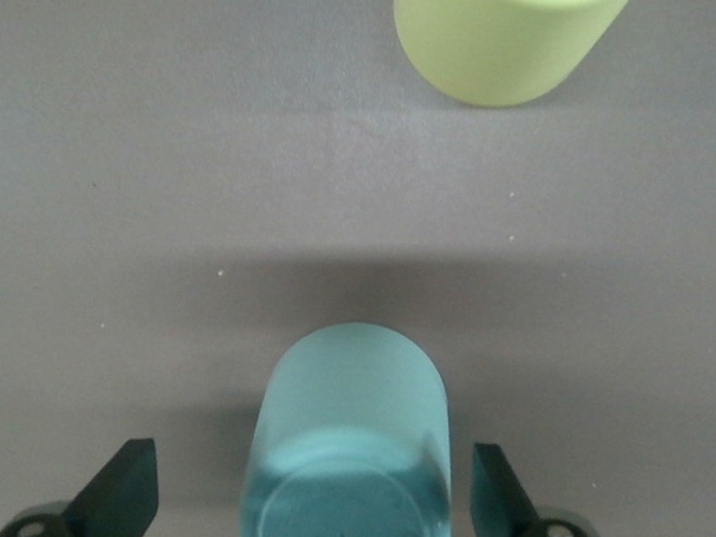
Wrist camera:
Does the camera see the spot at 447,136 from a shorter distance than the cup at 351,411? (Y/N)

N.

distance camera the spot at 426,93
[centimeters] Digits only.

20.2

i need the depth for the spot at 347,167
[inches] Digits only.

8.2

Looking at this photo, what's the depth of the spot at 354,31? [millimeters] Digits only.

201

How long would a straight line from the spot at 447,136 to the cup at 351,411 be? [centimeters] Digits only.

11.1

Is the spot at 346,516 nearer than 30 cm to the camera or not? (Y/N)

Y.

